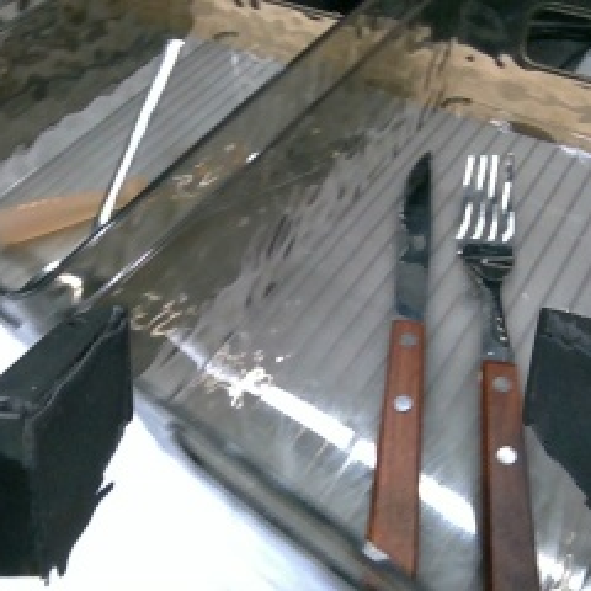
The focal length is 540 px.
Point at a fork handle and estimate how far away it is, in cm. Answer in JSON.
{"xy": [506, 476], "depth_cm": 17.7}
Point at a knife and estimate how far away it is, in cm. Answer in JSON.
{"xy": [392, 528], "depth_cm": 16.9}
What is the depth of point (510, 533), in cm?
16.7
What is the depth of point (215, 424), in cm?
21.0
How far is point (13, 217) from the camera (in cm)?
26.8
